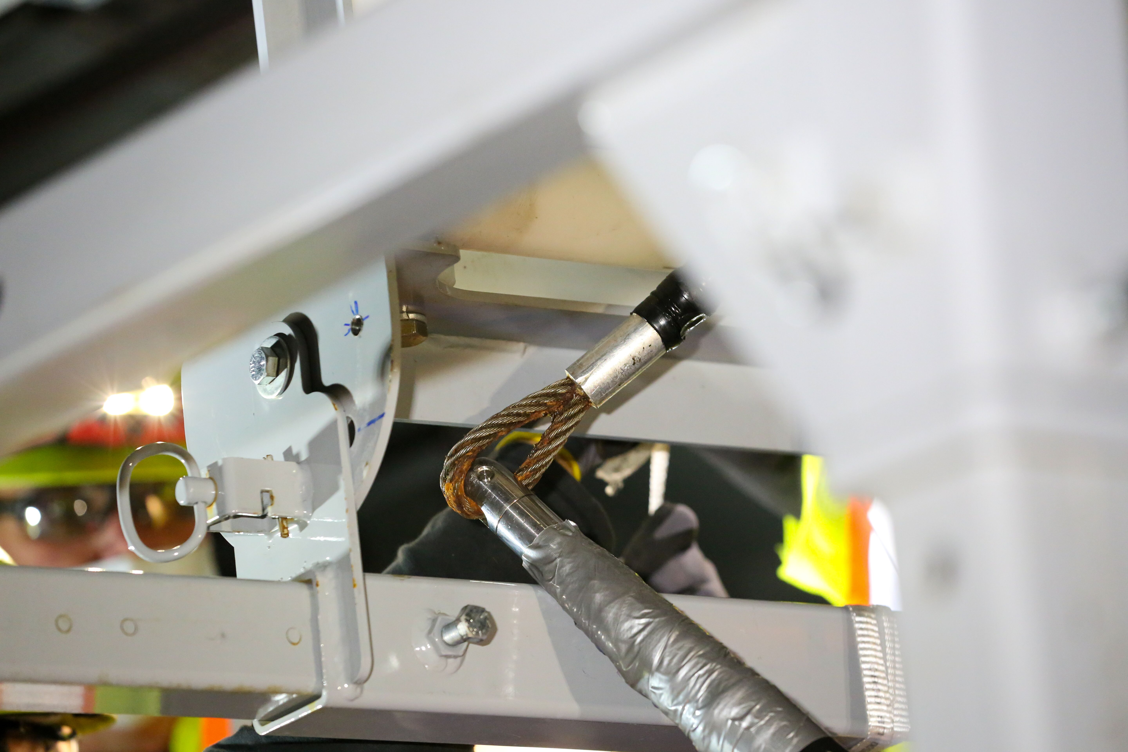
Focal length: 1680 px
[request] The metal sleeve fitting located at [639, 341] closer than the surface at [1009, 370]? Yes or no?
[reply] No
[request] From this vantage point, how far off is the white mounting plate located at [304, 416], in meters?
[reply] About 1.178 meters
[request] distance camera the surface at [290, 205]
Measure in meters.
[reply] About 0.764 meters
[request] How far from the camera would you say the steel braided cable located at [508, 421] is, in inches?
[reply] About 46.7 inches
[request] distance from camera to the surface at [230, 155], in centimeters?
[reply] About 78.7 centimeters
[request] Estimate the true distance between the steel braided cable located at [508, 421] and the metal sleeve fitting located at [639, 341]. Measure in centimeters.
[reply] About 10.9 centimeters
